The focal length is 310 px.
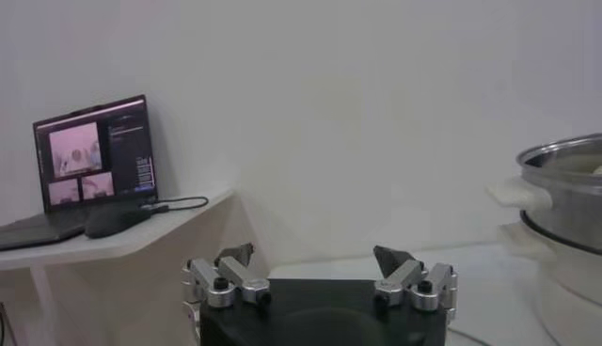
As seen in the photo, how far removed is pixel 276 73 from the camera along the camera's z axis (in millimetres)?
685

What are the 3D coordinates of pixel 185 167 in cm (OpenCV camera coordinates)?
(-29.0, -1.6, 76.7)

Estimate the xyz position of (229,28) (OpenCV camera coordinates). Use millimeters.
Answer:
(-166, -328, 694)

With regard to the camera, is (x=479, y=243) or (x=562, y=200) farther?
(x=479, y=243)

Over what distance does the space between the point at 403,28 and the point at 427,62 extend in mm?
82

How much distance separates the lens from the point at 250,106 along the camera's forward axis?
0.708 metres

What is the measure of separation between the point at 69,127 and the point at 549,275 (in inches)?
40.70

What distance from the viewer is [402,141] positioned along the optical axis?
646mm

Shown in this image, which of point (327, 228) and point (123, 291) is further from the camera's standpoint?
point (123, 291)

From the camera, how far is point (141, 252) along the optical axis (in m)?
0.824

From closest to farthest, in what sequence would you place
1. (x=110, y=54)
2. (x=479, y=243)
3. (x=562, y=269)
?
(x=562, y=269) → (x=479, y=243) → (x=110, y=54)

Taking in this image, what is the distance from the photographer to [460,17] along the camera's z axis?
58.8 cm

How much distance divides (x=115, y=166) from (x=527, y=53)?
939mm

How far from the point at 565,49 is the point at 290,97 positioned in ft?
1.721

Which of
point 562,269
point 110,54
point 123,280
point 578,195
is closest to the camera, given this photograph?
point 578,195

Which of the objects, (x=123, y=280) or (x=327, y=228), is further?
(x=123, y=280)

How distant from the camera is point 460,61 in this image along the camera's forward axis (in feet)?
1.965

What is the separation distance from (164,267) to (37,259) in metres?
0.380

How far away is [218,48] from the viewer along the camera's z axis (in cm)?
70.6

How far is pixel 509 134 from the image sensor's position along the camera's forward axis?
23.57 inches

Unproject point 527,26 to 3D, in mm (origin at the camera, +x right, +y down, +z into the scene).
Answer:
(415, -272, 566)

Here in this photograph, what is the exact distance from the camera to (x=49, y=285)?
0.909 m

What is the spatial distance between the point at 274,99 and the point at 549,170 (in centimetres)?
52.2
